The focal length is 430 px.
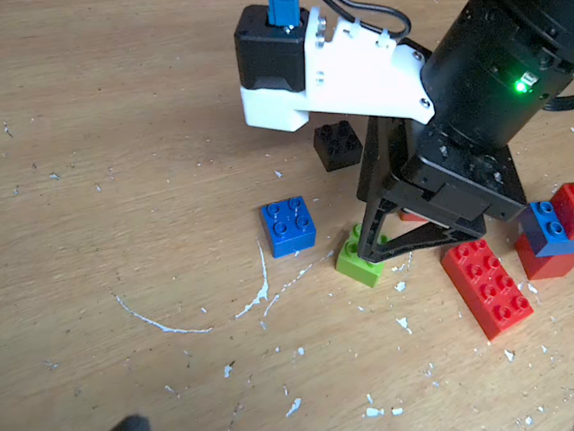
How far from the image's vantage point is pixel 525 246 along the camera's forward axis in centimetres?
31.3

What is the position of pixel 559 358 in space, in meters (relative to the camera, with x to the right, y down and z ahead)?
(0.193, 0.095, 0.284)

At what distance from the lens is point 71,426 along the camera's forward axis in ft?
0.865

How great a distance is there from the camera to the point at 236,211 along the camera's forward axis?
1.105ft

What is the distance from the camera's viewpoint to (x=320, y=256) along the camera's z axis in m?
0.319

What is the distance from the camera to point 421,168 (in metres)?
0.187

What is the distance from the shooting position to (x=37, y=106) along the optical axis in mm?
385

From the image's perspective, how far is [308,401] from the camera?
26.9 centimetres

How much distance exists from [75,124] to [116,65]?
0.238 ft

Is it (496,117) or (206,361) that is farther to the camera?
(206,361)

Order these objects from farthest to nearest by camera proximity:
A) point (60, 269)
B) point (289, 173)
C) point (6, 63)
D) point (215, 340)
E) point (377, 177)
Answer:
point (6, 63) > point (289, 173) > point (60, 269) > point (215, 340) > point (377, 177)

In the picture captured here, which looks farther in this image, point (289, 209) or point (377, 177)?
point (289, 209)

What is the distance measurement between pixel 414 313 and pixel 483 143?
143 millimetres

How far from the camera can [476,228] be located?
0.706 feet

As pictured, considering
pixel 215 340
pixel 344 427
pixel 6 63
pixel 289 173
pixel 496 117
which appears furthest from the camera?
pixel 6 63

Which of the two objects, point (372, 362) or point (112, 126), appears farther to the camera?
point (112, 126)

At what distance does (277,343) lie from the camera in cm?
28.6

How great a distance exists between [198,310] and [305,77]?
16.9 centimetres

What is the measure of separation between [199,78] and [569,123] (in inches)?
14.75

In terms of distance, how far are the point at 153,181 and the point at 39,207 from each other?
0.249ft

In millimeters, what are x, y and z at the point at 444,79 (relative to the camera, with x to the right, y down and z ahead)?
(74, -59, 188)

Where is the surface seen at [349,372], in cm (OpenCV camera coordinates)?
(4.2, 9.4, 27.8)

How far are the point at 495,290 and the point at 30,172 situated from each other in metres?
0.348
